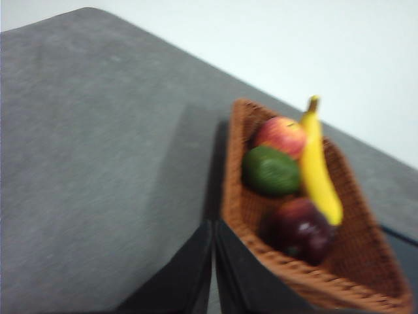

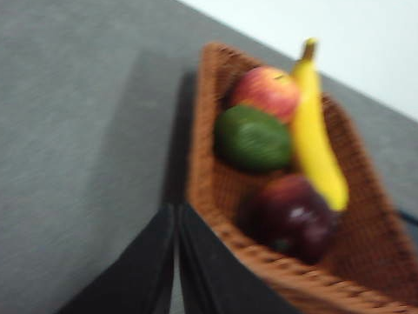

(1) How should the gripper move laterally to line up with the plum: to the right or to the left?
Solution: Right.
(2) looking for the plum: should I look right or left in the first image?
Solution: Right.
